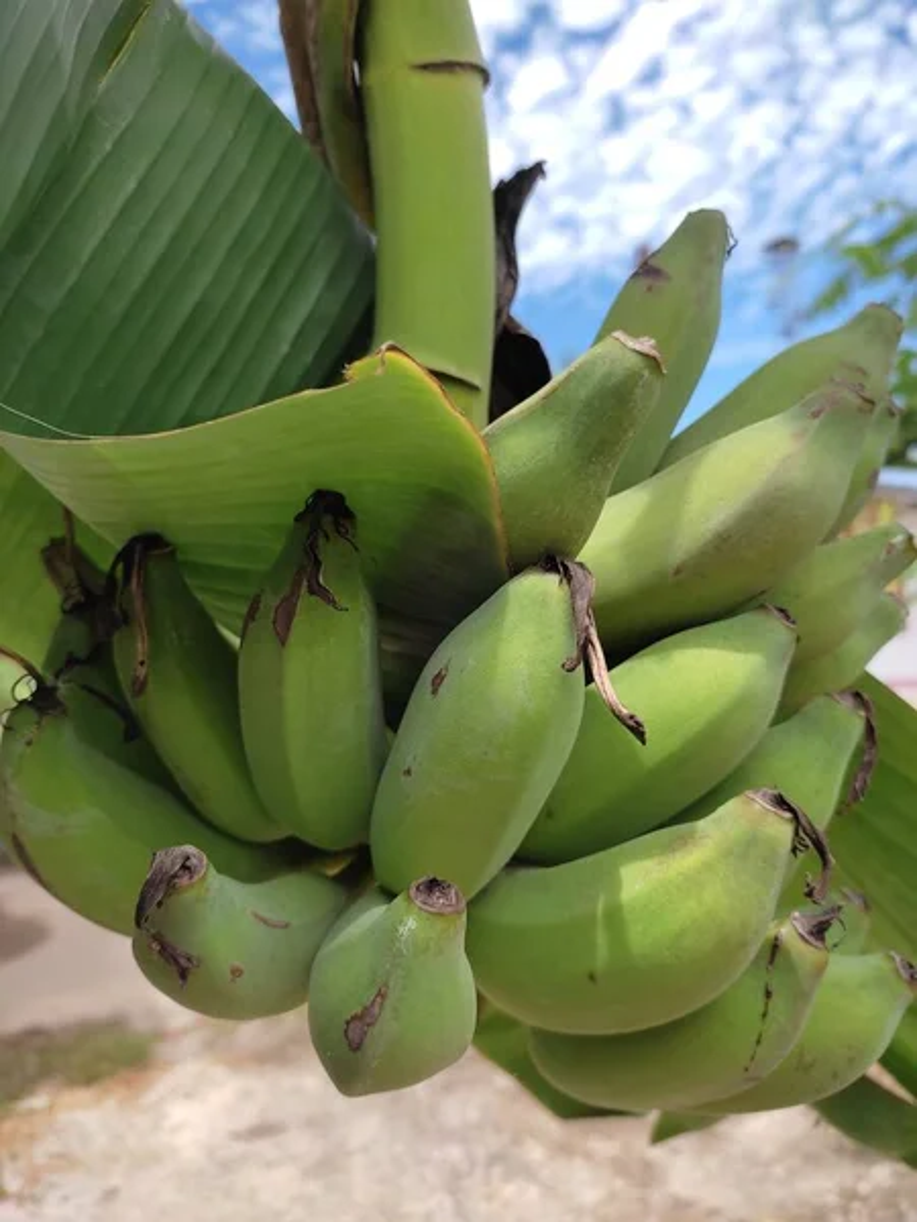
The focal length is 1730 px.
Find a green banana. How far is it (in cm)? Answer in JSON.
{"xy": [312, 683], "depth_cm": 52.5}
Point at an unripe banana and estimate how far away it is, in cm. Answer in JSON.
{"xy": [636, 921], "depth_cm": 51.3}
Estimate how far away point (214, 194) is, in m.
0.636
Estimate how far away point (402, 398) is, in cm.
46.9
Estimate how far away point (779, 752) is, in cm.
60.8
